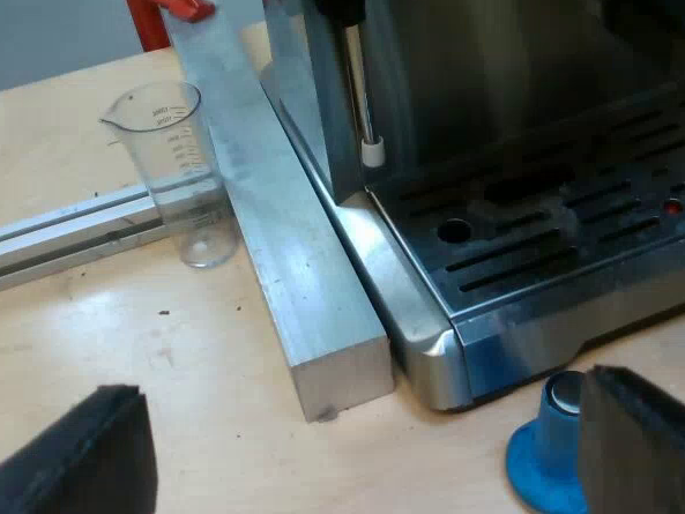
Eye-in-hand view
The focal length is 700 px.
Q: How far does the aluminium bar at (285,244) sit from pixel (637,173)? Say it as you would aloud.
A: Twenty centimetres
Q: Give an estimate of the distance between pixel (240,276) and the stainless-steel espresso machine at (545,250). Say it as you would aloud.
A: Twenty centimetres
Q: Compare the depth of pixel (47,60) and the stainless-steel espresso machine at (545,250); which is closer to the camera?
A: The stainless-steel espresso machine at (545,250)
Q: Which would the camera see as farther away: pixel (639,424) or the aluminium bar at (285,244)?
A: The aluminium bar at (285,244)
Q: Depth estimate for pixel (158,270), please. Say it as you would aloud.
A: Forty-seven centimetres
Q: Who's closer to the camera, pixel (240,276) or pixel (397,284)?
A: Pixel (397,284)
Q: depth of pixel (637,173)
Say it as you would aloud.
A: Forty centimetres
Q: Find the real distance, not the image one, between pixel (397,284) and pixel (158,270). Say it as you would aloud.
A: Nineteen centimetres
